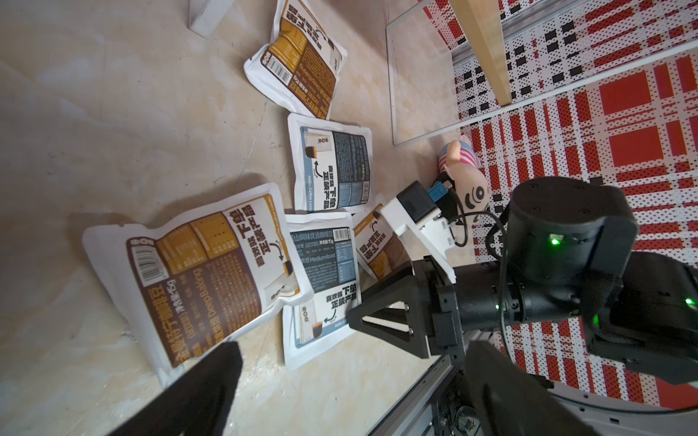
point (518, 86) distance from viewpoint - 67.7 cm.
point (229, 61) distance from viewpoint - 20.4 cm.
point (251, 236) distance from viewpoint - 17.6 cm.
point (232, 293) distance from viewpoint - 15.7 cm.
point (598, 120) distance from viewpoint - 57.1 cm.
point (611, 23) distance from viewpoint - 56.2 cm.
